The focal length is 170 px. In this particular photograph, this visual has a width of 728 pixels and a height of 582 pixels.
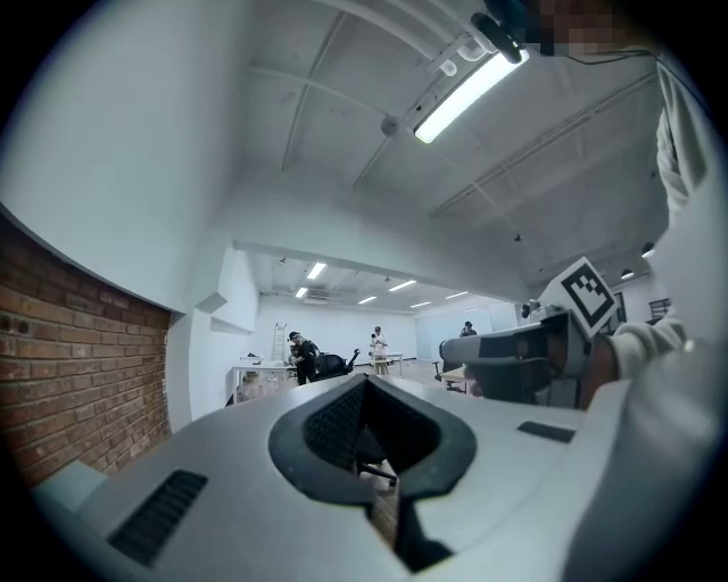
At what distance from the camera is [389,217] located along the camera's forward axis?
241.8cm

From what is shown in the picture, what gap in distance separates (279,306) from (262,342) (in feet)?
5.379

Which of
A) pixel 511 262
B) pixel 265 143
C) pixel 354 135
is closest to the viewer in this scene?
pixel 265 143

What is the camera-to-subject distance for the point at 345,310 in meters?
7.759

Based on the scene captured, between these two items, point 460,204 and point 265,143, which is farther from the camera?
point 460,204

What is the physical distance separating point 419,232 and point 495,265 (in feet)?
10.191

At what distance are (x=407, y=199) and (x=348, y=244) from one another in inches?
60.90

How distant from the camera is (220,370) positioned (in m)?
2.152

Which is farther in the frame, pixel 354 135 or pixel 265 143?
pixel 354 135

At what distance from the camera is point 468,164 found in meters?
1.838

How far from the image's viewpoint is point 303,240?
1.710 meters

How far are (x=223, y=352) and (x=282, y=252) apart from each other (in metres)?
2.253

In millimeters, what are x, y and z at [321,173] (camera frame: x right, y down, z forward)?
(-553, -1546, 1992)

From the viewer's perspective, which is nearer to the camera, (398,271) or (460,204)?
(398,271)

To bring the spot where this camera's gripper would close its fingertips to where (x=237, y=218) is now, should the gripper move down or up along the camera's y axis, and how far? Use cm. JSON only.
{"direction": "up", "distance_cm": 75.6}

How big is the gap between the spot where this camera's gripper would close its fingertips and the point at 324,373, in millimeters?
1556

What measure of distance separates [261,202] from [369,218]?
1.340 m

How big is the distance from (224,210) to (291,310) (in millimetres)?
6099

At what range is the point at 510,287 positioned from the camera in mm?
4371

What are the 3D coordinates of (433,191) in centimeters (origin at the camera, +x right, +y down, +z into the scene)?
(115.2, -160.3, 246.3)

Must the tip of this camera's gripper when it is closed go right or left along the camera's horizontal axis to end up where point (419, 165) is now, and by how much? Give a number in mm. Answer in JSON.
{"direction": "right", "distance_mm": 764}

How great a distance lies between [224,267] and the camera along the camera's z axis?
123.5cm

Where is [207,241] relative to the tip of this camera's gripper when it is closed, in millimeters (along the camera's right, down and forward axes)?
(-1322, -462, 1024)

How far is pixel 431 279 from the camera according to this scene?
2.609 m

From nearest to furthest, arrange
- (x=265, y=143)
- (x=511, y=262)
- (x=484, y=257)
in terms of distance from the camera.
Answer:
(x=265, y=143) → (x=484, y=257) → (x=511, y=262)

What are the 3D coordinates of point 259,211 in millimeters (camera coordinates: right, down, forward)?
(-1065, -805, 1535)

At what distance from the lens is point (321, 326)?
7324 millimetres
